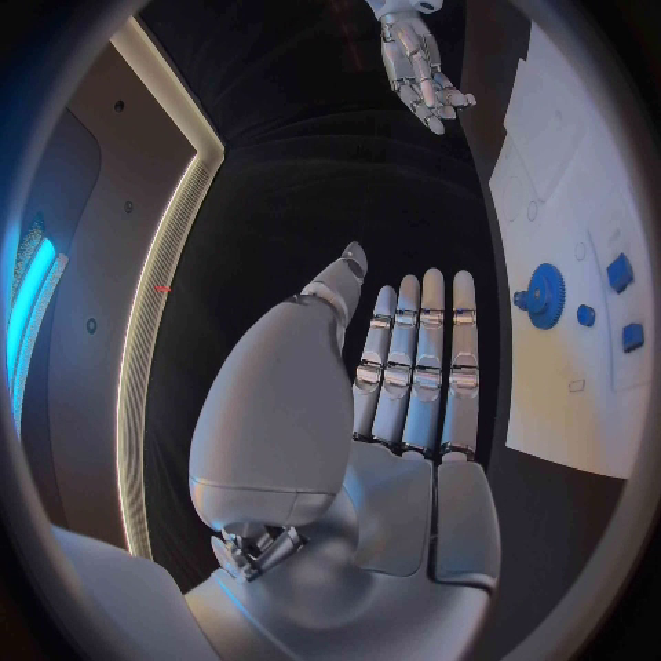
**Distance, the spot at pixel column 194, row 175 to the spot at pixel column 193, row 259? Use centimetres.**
About 68.9 centimetres, straight-line.

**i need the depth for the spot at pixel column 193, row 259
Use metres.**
Around 0.980 metres.

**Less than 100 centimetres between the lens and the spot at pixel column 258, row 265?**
yes

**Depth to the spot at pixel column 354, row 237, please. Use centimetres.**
Its depth is about 62.6 centimetres.

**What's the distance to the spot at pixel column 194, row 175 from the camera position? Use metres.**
Its depth is about 1.080 metres.

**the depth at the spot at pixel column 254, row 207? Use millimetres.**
I'd estimate 867 millimetres.

